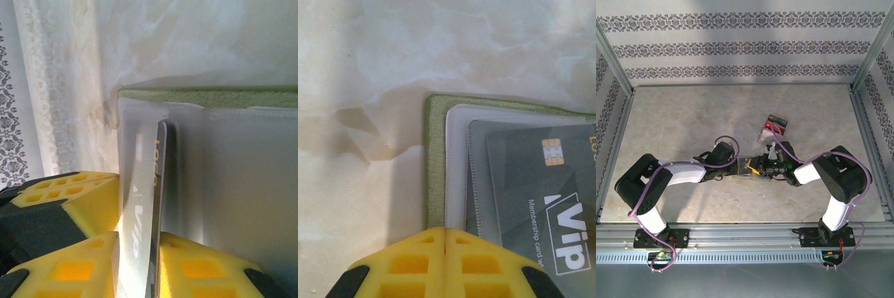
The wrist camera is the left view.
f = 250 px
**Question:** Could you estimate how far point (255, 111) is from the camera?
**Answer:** 6.1 cm

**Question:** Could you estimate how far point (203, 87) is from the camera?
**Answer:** 8.6 cm

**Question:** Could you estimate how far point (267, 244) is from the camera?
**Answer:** 6.7 cm

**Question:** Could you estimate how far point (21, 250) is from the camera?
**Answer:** 12.5 cm

